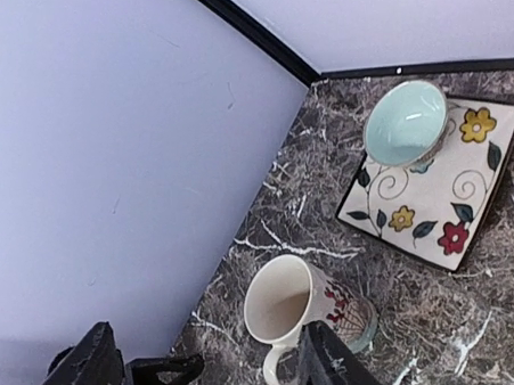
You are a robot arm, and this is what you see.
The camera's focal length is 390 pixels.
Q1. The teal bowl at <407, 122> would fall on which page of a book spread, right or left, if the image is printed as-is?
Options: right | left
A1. right

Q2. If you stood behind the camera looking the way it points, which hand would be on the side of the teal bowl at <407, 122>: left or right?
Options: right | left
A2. right

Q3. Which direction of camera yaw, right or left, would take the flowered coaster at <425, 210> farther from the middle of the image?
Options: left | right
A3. left

